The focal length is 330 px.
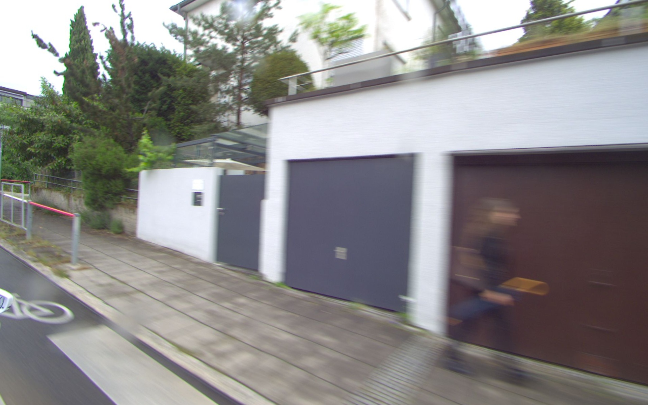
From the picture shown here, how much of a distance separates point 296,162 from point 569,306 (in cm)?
405

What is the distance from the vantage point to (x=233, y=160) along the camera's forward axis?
8721 mm

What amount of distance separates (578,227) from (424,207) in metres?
1.59

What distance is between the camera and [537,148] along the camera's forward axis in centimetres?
357

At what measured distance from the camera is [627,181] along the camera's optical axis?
3300mm

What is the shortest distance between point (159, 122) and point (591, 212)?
11909 millimetres

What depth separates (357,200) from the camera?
190 inches

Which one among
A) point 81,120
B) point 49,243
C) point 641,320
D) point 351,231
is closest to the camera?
point 641,320

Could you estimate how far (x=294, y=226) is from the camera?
216 inches

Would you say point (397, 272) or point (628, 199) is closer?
point (628, 199)

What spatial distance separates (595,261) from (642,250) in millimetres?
373

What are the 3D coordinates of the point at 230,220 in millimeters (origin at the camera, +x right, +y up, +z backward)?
(-1835, -169, -6448)

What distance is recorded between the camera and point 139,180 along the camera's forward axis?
8.30 m

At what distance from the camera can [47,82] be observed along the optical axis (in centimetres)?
1179

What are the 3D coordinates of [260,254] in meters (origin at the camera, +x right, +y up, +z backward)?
(-1.16, -0.73, -5.94)

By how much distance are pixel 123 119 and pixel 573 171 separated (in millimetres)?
11034

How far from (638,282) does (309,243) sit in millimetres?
3888

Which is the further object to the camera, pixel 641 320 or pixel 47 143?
pixel 47 143

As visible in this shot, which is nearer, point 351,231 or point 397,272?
point 397,272

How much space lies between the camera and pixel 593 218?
135 inches

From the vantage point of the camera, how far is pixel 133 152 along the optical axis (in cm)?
1052

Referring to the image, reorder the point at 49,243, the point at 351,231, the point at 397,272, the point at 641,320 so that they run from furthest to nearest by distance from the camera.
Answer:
the point at 49,243 > the point at 351,231 > the point at 397,272 > the point at 641,320

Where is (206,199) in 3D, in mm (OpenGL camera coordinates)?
(-2402, 239, -6709)
